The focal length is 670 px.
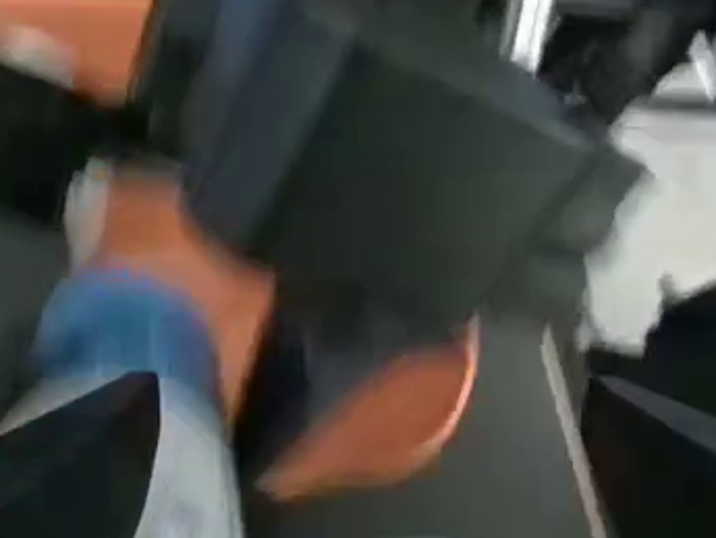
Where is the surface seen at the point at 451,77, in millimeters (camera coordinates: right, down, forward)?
(11, -22, 79)

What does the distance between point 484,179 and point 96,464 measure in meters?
0.06

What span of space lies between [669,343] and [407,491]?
618 millimetres

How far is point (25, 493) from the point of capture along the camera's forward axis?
0.211ft

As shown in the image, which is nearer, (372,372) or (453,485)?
(372,372)

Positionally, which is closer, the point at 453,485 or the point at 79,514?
the point at 79,514

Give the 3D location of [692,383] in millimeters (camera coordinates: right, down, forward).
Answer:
(378, 130, 782)

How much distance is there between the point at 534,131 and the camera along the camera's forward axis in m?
0.08

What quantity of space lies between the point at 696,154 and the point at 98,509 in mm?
1820

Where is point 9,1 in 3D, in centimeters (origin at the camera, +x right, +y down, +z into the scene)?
(-11.7, -9.0, 22.0)

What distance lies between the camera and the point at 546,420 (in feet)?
1.26

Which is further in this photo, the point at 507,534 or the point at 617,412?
the point at 507,534

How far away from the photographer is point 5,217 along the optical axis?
11.0 cm

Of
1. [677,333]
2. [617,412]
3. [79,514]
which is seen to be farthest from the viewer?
[677,333]

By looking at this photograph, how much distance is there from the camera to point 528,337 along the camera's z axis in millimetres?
400

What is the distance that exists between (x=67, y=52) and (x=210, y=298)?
12.7 cm

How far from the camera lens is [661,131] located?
65.07 inches

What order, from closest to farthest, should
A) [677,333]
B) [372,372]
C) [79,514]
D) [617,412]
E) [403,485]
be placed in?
[79,514], [617,412], [372,372], [403,485], [677,333]

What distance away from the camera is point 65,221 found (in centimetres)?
11.5

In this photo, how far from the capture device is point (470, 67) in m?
0.08

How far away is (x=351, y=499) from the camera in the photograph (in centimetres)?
32.1

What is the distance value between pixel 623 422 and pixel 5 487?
8.0 centimetres

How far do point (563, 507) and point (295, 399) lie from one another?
0.819 feet
